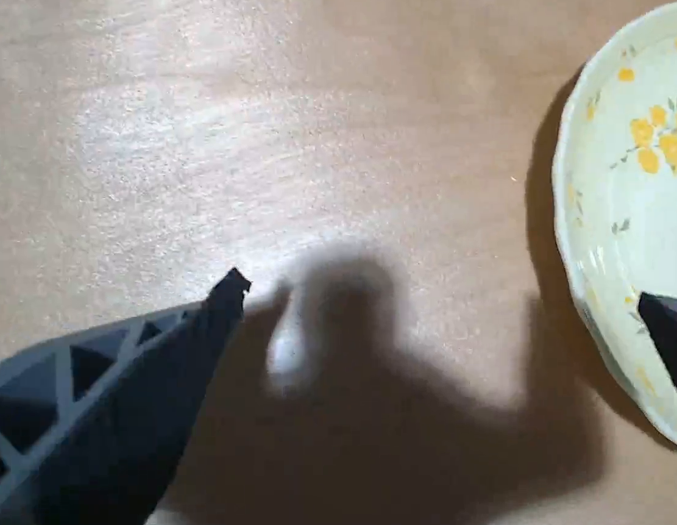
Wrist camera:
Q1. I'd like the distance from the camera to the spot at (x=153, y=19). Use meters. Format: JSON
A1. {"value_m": 0.224}

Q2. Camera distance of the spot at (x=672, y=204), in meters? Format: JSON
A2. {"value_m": 0.206}

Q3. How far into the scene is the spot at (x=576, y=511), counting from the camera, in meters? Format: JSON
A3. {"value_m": 0.194}

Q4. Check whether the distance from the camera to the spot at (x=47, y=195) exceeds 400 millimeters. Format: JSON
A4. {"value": false}

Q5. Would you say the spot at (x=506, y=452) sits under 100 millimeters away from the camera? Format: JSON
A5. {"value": false}

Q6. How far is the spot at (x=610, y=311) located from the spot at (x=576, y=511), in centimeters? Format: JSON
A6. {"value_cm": 6.7}

